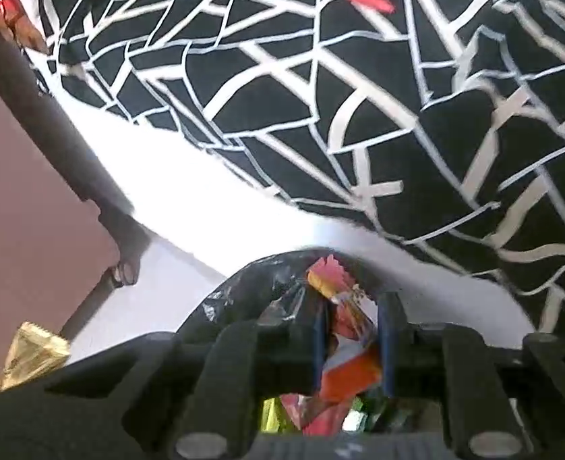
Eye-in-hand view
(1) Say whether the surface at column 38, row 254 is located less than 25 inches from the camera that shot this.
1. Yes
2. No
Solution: 2. No
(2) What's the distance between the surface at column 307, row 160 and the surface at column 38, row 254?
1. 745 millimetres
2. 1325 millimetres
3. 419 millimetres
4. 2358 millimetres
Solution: 1. 745 millimetres
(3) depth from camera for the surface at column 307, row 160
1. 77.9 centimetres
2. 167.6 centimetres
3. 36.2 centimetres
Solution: 3. 36.2 centimetres
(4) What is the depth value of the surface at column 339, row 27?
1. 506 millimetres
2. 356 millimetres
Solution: 2. 356 millimetres
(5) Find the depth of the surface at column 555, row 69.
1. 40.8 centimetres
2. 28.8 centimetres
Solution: 2. 28.8 centimetres
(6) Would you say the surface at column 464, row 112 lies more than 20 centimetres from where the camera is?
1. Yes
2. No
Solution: 1. Yes
